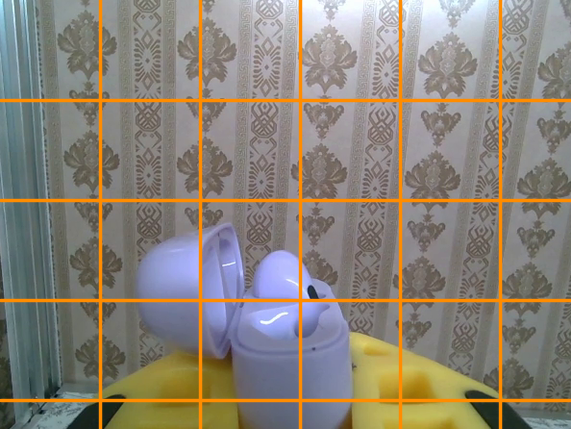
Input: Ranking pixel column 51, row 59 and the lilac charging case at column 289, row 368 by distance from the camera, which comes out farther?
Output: Of pixel column 51, row 59 and the lilac charging case at column 289, row 368, the one farther from the camera is pixel column 51, row 59.
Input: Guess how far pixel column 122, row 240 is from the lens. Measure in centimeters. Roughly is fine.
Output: The distance between the lens and pixel column 122, row 240 is 49 centimetres.
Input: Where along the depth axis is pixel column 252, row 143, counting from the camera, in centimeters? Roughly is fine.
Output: Pixel column 252, row 143 appears at a camera distance of 46 centimetres.
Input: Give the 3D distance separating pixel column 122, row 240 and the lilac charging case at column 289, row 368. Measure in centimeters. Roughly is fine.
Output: A string stretched from pixel column 122, row 240 to the lilac charging case at column 289, row 368 would measure 48 centimetres.
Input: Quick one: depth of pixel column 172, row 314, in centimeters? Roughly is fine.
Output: The camera sees pixel column 172, row 314 at a depth of 6 centimetres.
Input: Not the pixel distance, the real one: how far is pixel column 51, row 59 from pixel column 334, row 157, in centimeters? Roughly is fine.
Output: The distance separating pixel column 51, row 59 and pixel column 334, row 157 is roughly 36 centimetres.
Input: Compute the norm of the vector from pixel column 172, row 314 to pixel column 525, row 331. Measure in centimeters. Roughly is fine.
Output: Measured point to point, pixel column 172, row 314 and pixel column 525, row 331 are 57 centimetres apart.
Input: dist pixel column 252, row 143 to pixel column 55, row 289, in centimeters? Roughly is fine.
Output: Pixel column 252, row 143 and pixel column 55, row 289 are 33 centimetres apart.
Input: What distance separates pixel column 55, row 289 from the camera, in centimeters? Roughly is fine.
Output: The range from the camera to pixel column 55, row 289 is 50 centimetres.
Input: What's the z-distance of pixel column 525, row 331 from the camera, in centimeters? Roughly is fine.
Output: From where the picture was taken, pixel column 525, row 331 is about 50 centimetres away.
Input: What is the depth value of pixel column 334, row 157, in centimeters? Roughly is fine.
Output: Looking through the camera, pixel column 334, row 157 is about 46 centimetres away.
